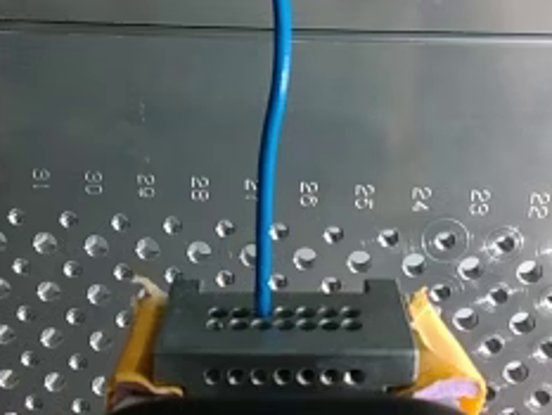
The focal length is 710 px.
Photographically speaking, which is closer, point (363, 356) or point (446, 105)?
point (363, 356)

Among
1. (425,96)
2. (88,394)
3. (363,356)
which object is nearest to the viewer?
(363,356)

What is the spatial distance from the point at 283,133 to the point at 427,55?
0.06m

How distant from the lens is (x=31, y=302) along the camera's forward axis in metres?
0.28

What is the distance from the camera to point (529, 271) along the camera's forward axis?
0.26m

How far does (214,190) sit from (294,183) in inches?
1.17

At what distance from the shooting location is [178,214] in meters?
0.26

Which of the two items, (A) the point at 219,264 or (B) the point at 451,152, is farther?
(A) the point at 219,264

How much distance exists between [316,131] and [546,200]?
0.08 metres

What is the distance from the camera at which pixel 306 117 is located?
0.25 metres

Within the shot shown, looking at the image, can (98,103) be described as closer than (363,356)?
No

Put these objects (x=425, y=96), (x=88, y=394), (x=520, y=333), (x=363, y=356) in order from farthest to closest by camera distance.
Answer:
(x=88, y=394), (x=520, y=333), (x=425, y=96), (x=363, y=356)

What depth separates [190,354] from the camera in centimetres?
10.9

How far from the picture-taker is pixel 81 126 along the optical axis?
10.17 inches

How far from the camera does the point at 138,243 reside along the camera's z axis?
0.27 m

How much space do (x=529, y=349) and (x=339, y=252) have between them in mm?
79

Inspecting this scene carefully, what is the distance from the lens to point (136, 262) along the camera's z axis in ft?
0.89

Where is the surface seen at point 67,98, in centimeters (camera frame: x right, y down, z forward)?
(-7.5, -3.9, 25.6)

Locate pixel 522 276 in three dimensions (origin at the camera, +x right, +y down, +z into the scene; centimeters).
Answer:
(8.9, 2.5, 25.7)

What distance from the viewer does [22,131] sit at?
261 mm

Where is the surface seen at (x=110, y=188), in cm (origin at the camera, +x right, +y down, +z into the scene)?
(-6.1, -0.7, 26.4)

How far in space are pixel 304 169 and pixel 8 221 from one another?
11.5cm

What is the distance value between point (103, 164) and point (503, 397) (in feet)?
0.57
